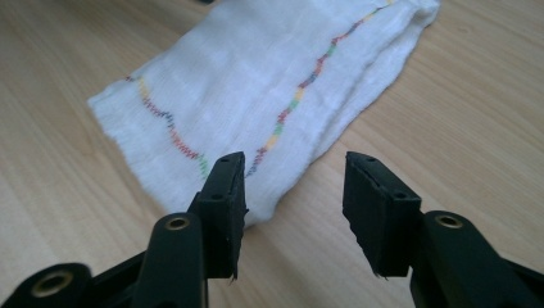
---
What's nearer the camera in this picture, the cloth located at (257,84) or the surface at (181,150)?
The surface at (181,150).
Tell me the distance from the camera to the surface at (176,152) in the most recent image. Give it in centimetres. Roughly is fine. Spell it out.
Sixteen centimetres.
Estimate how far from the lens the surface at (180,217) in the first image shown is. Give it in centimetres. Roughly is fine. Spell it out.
Seven centimetres.
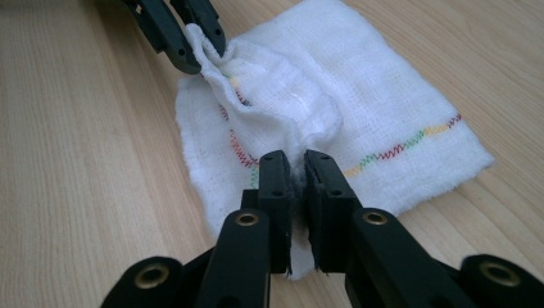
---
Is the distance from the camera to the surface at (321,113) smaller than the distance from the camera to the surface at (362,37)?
Yes.
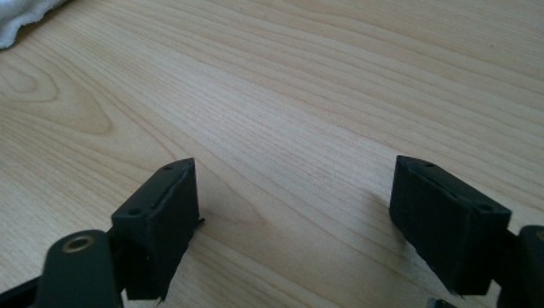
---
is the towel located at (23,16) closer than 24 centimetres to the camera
Yes.
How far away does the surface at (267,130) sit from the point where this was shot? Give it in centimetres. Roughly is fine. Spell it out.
Twelve centimetres.
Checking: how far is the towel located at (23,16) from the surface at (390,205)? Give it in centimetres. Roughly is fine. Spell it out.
Twenty-one centimetres.
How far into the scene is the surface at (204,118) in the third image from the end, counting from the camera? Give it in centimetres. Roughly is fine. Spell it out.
Seventeen centimetres.
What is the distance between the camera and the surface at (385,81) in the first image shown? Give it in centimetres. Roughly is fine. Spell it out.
Twenty-one centimetres.
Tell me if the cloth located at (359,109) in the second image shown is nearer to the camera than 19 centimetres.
Yes.
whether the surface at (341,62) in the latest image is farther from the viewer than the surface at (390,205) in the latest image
Yes.
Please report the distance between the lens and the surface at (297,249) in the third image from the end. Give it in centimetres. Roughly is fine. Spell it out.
Fourteen centimetres.
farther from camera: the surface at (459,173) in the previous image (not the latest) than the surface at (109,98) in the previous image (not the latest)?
No.
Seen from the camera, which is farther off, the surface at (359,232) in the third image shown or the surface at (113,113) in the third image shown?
The surface at (113,113) in the third image shown.
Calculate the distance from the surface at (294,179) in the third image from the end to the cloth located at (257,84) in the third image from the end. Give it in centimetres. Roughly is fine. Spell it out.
Seven centimetres.
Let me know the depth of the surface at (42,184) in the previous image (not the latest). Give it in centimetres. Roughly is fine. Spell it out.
Fifteen centimetres.
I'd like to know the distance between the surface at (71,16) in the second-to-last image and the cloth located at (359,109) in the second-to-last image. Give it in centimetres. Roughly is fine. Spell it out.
Twenty-four centimetres.
